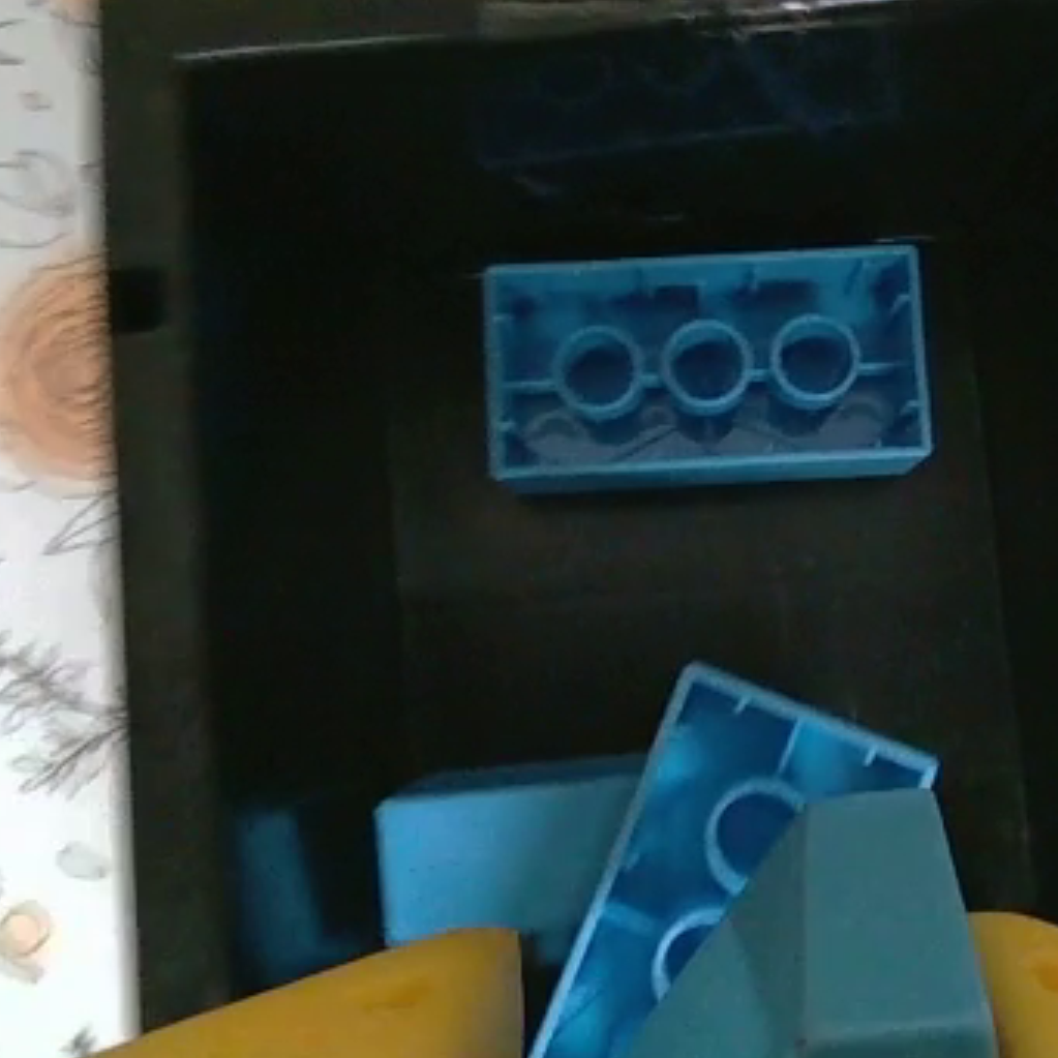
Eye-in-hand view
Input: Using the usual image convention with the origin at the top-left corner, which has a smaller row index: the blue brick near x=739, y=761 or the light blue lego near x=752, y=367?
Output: The light blue lego.
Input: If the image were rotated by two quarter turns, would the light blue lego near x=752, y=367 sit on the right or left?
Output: Left.
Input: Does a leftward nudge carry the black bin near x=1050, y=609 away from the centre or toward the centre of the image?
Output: Toward the centre.
